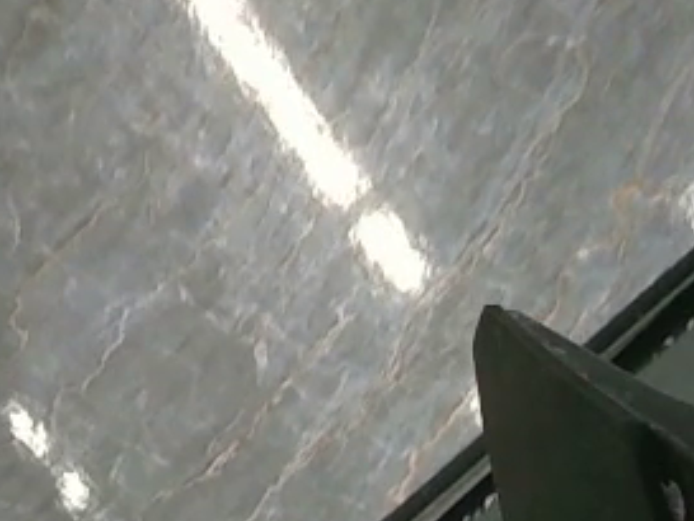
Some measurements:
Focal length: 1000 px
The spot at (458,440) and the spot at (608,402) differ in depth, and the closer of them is the spot at (608,402).
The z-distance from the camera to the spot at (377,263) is 35.4 cm.
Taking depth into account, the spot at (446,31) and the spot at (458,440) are 15.1 cm apart.
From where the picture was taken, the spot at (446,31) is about 34.4 cm away.
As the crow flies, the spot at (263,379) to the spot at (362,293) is 4.6 cm.
